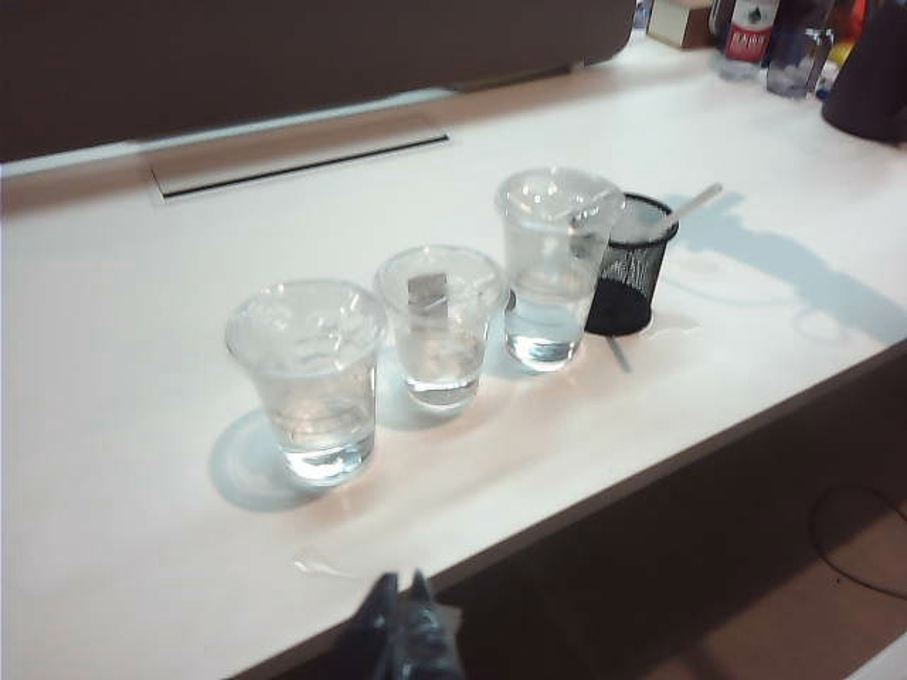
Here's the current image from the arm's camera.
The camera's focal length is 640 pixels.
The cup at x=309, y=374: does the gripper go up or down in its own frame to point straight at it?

Down.

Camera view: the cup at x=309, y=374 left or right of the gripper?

Left.

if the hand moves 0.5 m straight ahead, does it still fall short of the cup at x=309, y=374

Nope.

